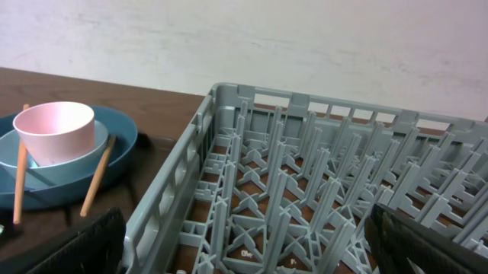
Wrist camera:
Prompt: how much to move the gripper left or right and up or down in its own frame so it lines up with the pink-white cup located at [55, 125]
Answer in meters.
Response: The in-plane displacement from the gripper axis to the pink-white cup located at [55, 125] amounts to 0.229 meters left and 0.041 meters down.

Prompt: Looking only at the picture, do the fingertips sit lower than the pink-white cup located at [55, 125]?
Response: Yes.

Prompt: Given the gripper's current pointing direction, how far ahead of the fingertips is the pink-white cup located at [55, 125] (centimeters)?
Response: Looks like 20.4 centimeters.

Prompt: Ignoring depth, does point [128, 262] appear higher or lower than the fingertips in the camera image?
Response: In the camera image, point [128, 262] appears lower than the fingertips.

